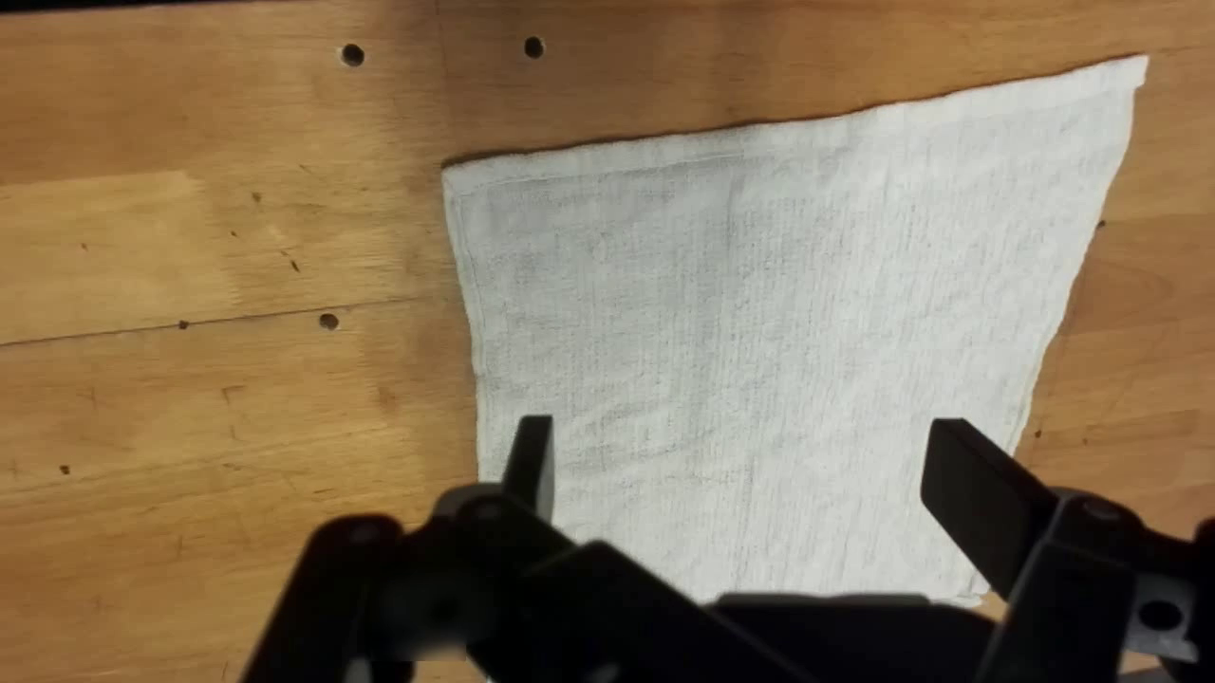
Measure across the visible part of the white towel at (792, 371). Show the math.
True size ≈ 37.1 cm
Endpoints: (477, 421), (1057, 330)
Size in the image = √((1057 − 477)² + (421 − 330)²) = 587 px
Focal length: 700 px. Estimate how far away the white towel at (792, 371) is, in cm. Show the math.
Depth = focal length × true size / size in the image = 700 × 37.1 / 587 = 44.2 cm
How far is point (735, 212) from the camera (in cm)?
37.1
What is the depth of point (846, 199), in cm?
38.0
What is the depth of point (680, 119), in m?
0.345
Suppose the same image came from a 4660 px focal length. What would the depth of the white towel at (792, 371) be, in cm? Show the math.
Depth = focal length × true size / size in the image = 4660 × 37.1 / 587 = 294.5 cm
